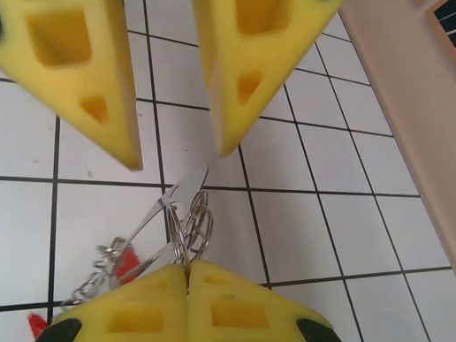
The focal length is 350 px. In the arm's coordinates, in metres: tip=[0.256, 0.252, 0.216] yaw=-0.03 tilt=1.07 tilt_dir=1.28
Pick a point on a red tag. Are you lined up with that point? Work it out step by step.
Red tag: at (127, 263)
Spot straight below the gripper: (66, 338)
Offset right in the picture ≈ 0.040 m
Offset up in the picture ≈ 0.056 m
Picture right, in the arm's axes = (cos(yaw), sin(yaw)) = (cos(-0.03), sin(-0.03)) = (1.000, -0.030)
Picture up, in the arm's axes = (-sin(yaw), cos(yaw)) = (0.030, 1.000)
Move = offset right * picture right + offset up * picture up = 0.040 * (1.000, -0.030) + 0.056 * (0.030, 1.000) = (0.042, 0.055) m
New position = tip + move = (0.256, 0.252) + (0.042, 0.055) = (0.298, 0.307) m
Distance to move = sqrt(0.042^2 + 0.055^2) = 0.069 m
Lined up (within 0.02 m)? 0.069 >= 0.02, so no
